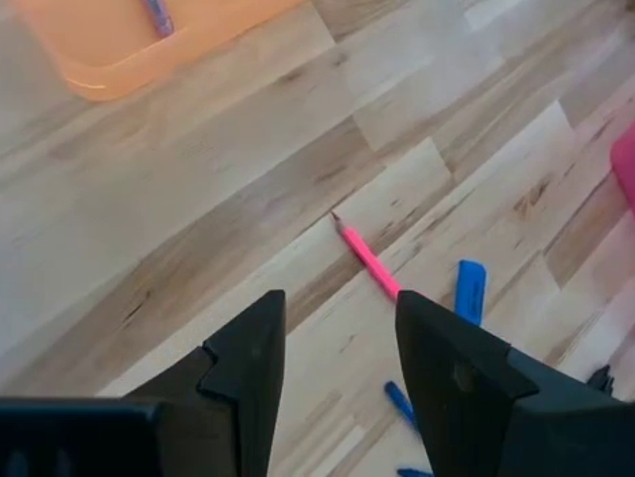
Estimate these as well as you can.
Prompt: The gripper needs to line up with the blue eraser at (x=472, y=271); what side-to-side move does that take (millimeters)?
Response: 113 right

Prompt: Distance from the jaw tips to the blue eraser at (x=472, y=271) along the approach axis (millimeters)? Leave out the unit.
Response: 206

